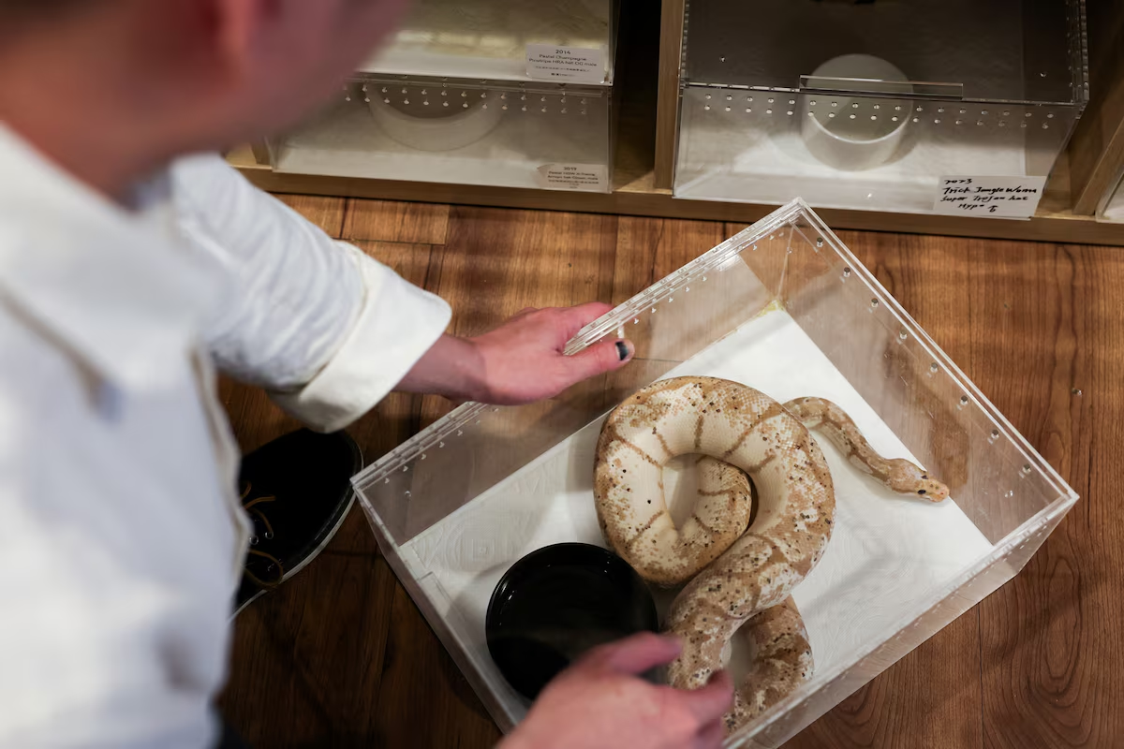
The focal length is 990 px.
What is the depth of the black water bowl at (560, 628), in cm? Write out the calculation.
Edge pixels: (489, 653), (637, 572)
Real span ≈ 15.1 cm
Span in pixels = √((637 − 489)² + (653 − 572)²) = 169 px
Distance from the camera = focal length × real span / span in pixels = 990 × 15.1 / 169 = 88.5 cm
